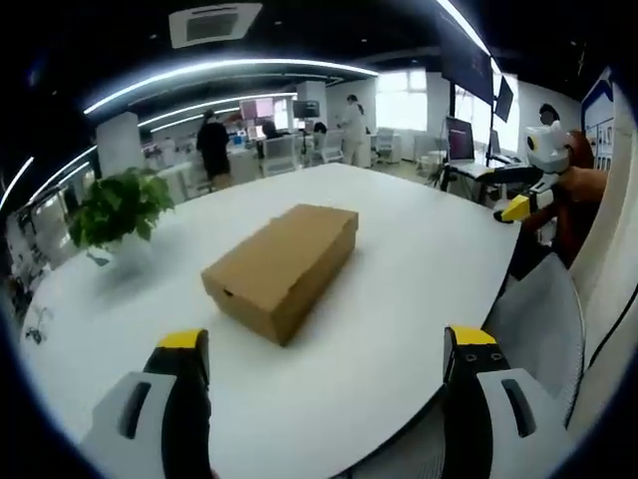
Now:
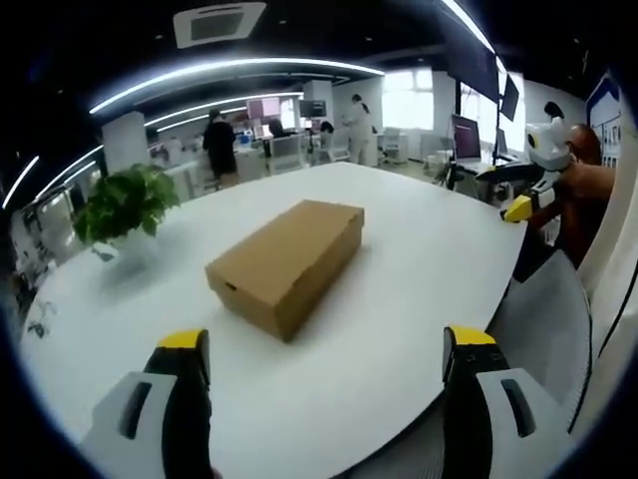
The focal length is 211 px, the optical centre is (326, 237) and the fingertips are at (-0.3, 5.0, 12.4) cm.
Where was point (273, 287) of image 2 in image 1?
[269, 292]
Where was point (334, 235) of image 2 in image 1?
[329, 240]
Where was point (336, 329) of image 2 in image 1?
[332, 333]
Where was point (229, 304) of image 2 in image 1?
[226, 310]
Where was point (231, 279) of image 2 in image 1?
[228, 286]
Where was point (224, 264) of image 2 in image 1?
[220, 270]
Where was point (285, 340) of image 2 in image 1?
[282, 344]
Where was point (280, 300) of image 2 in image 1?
[276, 306]
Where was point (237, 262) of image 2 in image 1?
[233, 268]
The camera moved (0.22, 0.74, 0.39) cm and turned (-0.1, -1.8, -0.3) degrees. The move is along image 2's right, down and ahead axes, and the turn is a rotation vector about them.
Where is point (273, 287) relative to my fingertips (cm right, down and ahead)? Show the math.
In image 1: (269, 292)
Lens distortion: small
Corrected for the turn = (269, 292) rotated by (0.1, 1.8, 0.3) degrees = (276, 291)
Disparity in y = 291 - 287 = 4 px, too small to triangulate
Estimated depth: about 25.8 cm
Right of the camera: about -6.8 cm
Down from the camera: about 6.3 cm
From the fingertips = (right, down, depth) - fingertips = (-6.8, 6.3, 25.8) - (-0.3, 5.0, 12.4) = (-6.5, 1.3, 13.4) cm
Between the fingers? no
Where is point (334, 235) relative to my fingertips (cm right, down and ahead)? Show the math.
In image 1: (329, 240)
Lens distortion: small
Corrected for the turn = (329, 240) rotated by (0.1, 1.8, 0.3) degrees = (336, 240)
Disparity in y = 240 - 235 = 5 px, too small to triangulate
Estimated depth: about 36.0 cm
Right of the camera = (x - centre x) * depth / focal length = (334 - 326) * 36.0 / 211 = 1.4 cm
Down from the camera = (y - centre y) * depth / focal length = (235 - 237) * 36.0 / 211 = -0.3 cm
From the fingertips = (right, down, depth) - fingertips = (1.4, -0.3, 36.0) - (-0.3, 5.0, 12.4) = (1.7, -5.3, 23.6) cm
Between the fingers? no
